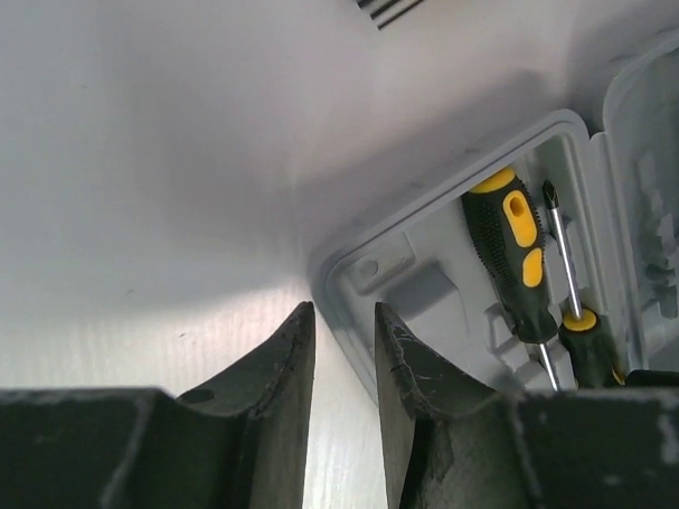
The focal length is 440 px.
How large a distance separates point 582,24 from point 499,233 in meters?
0.094

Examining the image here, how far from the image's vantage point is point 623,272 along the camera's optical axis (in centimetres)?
19.9

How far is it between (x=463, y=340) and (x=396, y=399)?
117mm

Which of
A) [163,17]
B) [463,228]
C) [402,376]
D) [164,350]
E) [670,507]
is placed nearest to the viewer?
[670,507]

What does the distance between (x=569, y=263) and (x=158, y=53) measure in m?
0.177

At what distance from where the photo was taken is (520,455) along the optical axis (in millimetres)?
32

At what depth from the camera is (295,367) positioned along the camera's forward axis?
0.093 metres

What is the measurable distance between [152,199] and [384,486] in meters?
0.176

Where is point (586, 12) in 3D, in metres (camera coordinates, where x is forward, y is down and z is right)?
(0.172, -0.097, 0.099)

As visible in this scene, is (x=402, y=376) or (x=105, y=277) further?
(x=105, y=277)

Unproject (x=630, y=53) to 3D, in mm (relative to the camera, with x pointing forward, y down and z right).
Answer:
(184, -87, 126)

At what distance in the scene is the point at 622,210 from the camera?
18.6 cm

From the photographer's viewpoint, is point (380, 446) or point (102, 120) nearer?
point (102, 120)

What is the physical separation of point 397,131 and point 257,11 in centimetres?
6.1

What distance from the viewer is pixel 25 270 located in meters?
0.134

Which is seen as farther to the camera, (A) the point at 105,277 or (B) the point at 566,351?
(B) the point at 566,351

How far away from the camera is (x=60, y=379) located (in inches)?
5.81

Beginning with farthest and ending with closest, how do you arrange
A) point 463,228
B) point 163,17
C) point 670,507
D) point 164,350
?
point 463,228
point 164,350
point 163,17
point 670,507

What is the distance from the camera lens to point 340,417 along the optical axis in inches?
7.62

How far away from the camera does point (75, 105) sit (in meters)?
0.125

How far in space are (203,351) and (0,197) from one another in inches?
3.10

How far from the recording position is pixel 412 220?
169 mm

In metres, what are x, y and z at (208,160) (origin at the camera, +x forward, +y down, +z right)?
(0.142, -0.030, -0.042)
